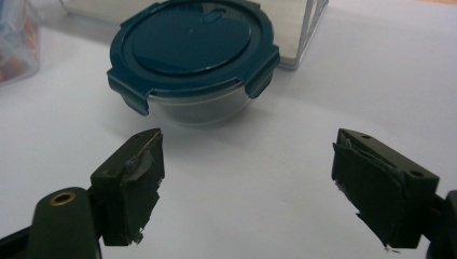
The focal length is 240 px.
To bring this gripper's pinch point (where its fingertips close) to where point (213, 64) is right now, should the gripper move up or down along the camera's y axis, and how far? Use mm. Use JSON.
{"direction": "up", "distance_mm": 58}

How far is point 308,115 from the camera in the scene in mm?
234

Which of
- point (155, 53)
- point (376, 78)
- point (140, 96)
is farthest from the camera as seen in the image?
point (376, 78)

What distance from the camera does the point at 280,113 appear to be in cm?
23.8

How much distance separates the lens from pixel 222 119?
0.743ft

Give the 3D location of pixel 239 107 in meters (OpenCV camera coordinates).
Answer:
(0.011, -0.021, 0.223)

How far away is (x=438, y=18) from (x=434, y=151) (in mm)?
221

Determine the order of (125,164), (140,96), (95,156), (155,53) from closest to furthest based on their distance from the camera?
(125,164)
(140,96)
(155,53)
(95,156)

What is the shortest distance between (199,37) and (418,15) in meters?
0.311

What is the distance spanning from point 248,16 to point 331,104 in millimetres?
120

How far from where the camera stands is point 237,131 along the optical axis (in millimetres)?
229

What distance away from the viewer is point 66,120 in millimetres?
254

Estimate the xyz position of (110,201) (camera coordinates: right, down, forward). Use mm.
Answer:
(-33, 20, 66)

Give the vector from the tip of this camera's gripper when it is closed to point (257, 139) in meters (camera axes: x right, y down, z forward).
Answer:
(0.019, 0.003, 0.110)

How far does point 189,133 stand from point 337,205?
0.145 metres

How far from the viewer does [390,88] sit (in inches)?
9.69

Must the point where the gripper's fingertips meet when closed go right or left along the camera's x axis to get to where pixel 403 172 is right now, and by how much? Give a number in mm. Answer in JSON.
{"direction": "right", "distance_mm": 41}

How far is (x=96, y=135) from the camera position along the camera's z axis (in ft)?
0.788

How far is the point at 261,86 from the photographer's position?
19.4 cm

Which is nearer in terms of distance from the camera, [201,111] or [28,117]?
[201,111]

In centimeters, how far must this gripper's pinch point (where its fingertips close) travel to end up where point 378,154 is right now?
5.4

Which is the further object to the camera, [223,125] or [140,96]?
[223,125]

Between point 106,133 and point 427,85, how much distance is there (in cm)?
33.9

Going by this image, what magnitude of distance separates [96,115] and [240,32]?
0.178 meters

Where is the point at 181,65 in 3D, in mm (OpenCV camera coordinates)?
(-37, -51, 186)

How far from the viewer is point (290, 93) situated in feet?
0.829
